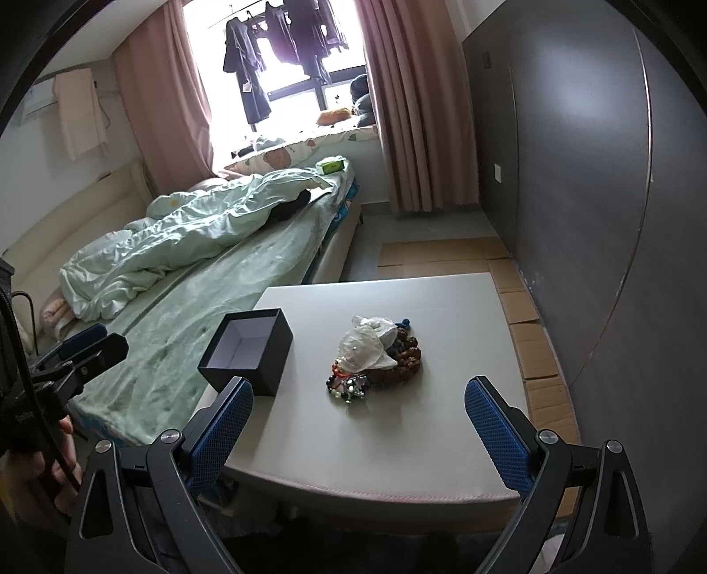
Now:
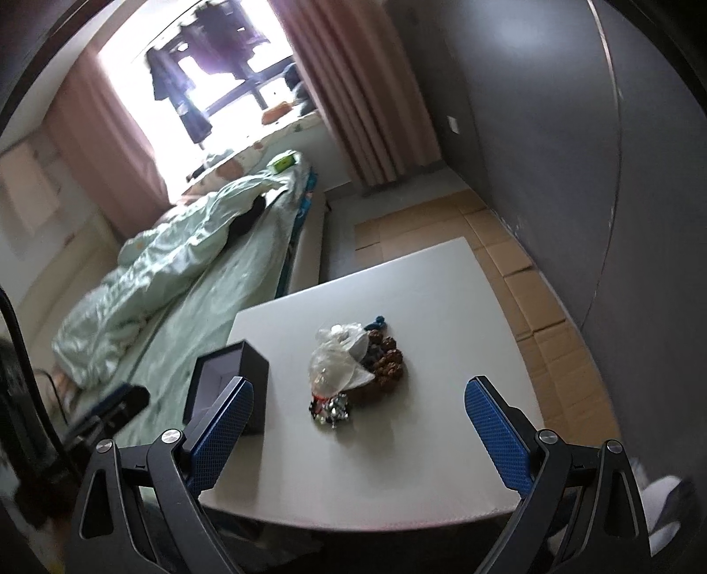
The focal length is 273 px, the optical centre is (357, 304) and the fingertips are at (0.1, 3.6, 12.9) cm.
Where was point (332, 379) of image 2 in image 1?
[360, 358]
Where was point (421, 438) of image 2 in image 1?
[426, 424]
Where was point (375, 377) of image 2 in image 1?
[397, 365]
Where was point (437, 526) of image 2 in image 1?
[428, 503]
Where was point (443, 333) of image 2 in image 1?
[458, 345]
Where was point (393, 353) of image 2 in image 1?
[414, 350]
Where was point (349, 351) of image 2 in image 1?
[380, 338]
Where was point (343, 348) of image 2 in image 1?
[375, 334]
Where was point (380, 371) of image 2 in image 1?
[401, 362]
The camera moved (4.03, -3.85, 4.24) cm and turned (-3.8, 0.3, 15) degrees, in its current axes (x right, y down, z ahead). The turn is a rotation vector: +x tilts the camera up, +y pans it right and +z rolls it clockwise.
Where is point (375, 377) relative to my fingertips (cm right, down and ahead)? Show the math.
Match in image 1: (397, 365)
Lens distortion: small
Corrected for the turn = (397, 365) rotated by (3.8, -0.3, -15) degrees = (407, 334)
Disparity in y = 334 - 377 = -43 px
Pixels from centre = 334 - 304 = 30 px
Depth = (focal length * move down - pixels from centre * move ahead) / disparity = (273 * (-3.85) - 30 * 4.24) / (-43) = (-1051.05 - 127.2) / (-43) = -1178.25 / (-43) = 27.4 cm
Right of the camera: about 1.9 cm
Down from the camera: about 7.5 cm
Offset = (right, down, depth) - fingertips = (1.9, 7.5, 27.4) - (0.1, 3.6, 12.9) = (1.8, 3.9, 14.5) cm
Would the fingertips close on that exact spot? no
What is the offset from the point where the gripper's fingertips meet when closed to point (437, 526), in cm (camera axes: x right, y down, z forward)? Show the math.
Match in image 1: (428, 503)
Lens distortion: too large to triangulate
Depth by eye: about 16.3 cm
Right of the camera: about 6.7 cm
Down from the camera: about 18.4 cm
Offset = (right, down, depth) - fingertips = (6.7, 18.4, 16.3) - (0.1, 3.6, 12.9) = (6.6, 14.8, 3.4) cm
Would the fingertips close on that exact spot? no
